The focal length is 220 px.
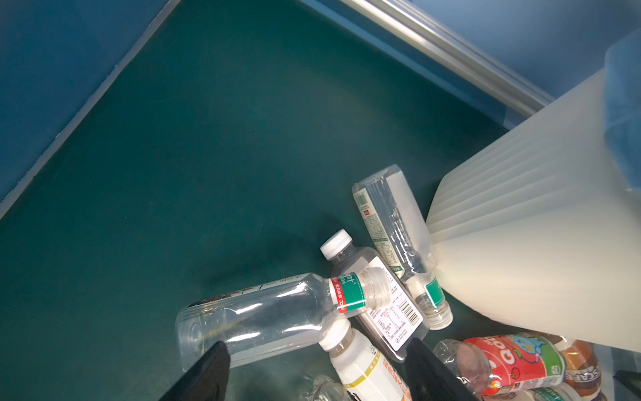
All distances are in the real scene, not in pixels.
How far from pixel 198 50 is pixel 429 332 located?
0.506 metres

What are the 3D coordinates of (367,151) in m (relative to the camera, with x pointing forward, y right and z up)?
(0.362, 0.084, 0.105)

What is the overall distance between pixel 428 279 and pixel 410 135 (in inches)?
9.45

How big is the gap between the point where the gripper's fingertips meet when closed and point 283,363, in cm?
20.0

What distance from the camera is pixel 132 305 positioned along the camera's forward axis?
23.7 centimetres

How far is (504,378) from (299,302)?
269 millimetres

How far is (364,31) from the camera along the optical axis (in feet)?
1.305

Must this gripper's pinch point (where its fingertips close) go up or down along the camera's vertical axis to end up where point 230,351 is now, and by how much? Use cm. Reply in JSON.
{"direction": "down", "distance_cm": 5.3}

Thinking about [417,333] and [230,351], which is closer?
[230,351]

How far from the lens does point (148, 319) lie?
23.7 cm

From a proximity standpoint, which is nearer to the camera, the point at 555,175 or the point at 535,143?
the point at 555,175

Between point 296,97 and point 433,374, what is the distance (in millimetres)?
367

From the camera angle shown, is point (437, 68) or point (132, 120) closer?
point (132, 120)

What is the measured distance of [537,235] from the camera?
188mm

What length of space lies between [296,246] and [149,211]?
7.00 inches

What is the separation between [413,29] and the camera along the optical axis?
35.0 centimetres

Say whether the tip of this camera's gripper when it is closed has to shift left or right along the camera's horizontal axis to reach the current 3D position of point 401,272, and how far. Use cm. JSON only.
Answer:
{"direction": "right", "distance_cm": 10.7}

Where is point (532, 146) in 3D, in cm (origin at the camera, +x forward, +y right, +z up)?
(22.3, 21.7, 7.0)

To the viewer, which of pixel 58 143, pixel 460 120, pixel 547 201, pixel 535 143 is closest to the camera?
pixel 547 201

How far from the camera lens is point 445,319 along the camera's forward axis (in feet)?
0.939

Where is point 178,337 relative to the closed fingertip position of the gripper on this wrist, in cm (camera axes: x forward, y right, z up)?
(9.9, -11.7, -4.2)

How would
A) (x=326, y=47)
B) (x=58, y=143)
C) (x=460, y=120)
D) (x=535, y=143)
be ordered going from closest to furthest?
(x=535, y=143)
(x=58, y=143)
(x=326, y=47)
(x=460, y=120)

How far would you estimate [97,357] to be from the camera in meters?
0.220

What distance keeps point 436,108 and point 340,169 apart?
250 millimetres

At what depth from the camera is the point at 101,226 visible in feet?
0.808

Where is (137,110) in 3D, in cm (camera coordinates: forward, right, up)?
(28.5, -22.7, 13.2)

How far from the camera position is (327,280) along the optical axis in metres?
0.232
